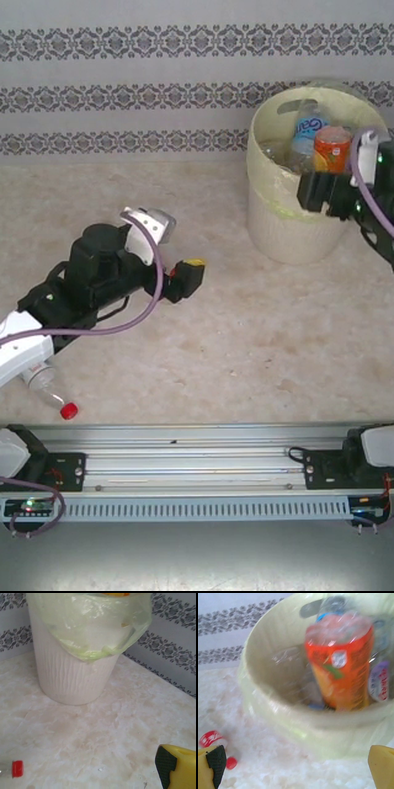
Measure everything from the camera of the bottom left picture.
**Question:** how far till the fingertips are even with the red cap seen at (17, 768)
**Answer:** 14.0 centimetres

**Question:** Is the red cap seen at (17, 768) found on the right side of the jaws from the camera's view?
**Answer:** no

